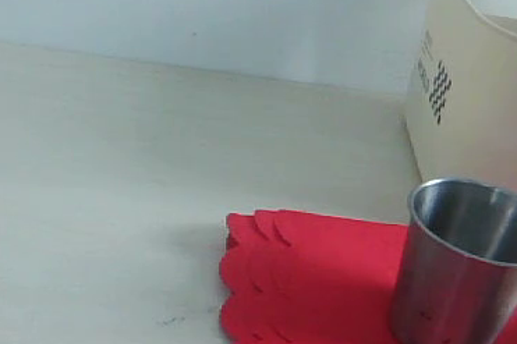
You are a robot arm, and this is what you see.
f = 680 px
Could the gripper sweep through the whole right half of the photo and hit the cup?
yes
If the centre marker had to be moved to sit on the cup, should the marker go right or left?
right
